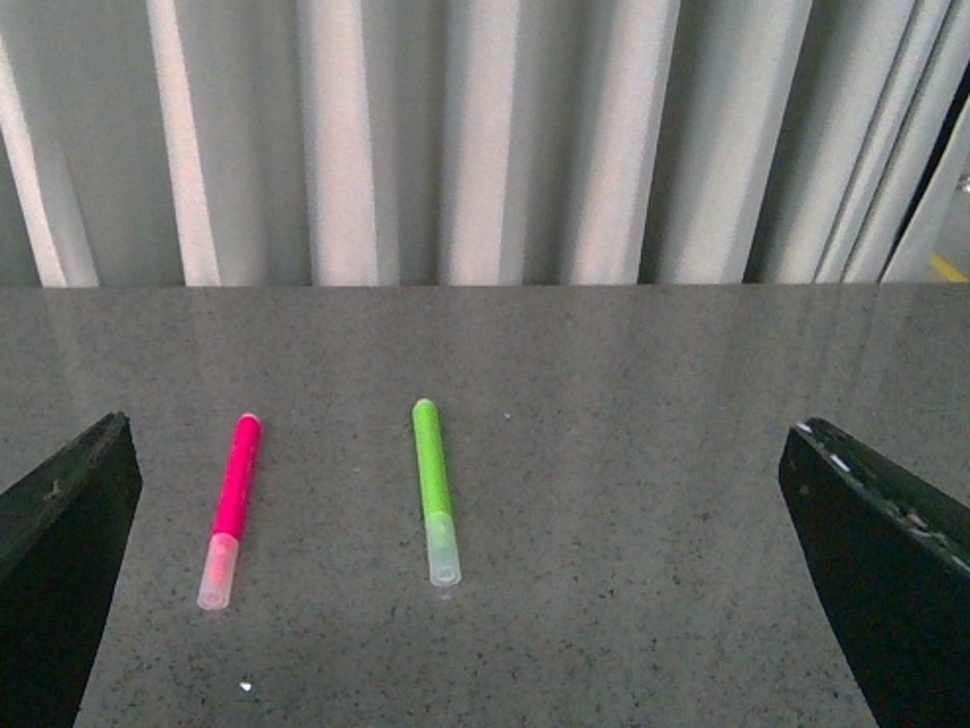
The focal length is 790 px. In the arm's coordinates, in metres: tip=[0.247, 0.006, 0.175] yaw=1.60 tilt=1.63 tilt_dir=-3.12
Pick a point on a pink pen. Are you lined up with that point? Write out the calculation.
Pink pen: pixel (233, 500)
Where the gripper would land, going straight down: below the picture
Offset right in the picture ~ -0.099 m
Offset up in the picture ~ 0.255 m
Picture right, in the arm's axes = (cos(yaw), sin(yaw)) = (cos(1.60), sin(1.60)) = (-0.029, 1.000)
Picture up, in the arm's axes = (-sin(yaw), cos(yaw)) = (-1.000, -0.029)
Move = offset right * picture right + offset up * picture up = -0.099 * (-0.029, 1.000) + 0.255 * (-1.000, -0.029) = (-0.252, -0.106) m
New position = tip + move = (0.247, 0.006) + (-0.252, -0.106) = (-0.005, -0.100) m
Length of the move = sqrt((-0.252)**2 + (-0.106)**2) = 0.273 m
Lined up (within 0.02 m)? 0.273 >= 0.02, so no
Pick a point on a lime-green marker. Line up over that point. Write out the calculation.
Lime-green marker: pixel (434, 492)
Where the gripper would land, going straight down: below the picture
Offset right in the picture ~ 0.015 m
Offset up in the picture ~ 0.260 m
Picture right, in the arm's axes = (cos(yaw), sin(yaw)) = (cos(1.60), sin(1.60)) = (-0.029, 1.000)
Picture up, in the arm's axes = (-sin(yaw), cos(yaw)) = (-1.000, -0.029)
Move = offset right * picture right + offset up * picture up = 0.015 * (-0.029, 1.000) + 0.260 * (-1.000, -0.029) = (-0.260, 0.007) m
New position = tip + move = (0.247, 0.006) + (-0.260, 0.007) = (-0.013, 0.013) m
Length of the move = sqrt((-0.260)**2 + 0.007**2) = 0.260 m
Lined up before the move (within 0.02 m)? 0.260 >= 0.02, so no
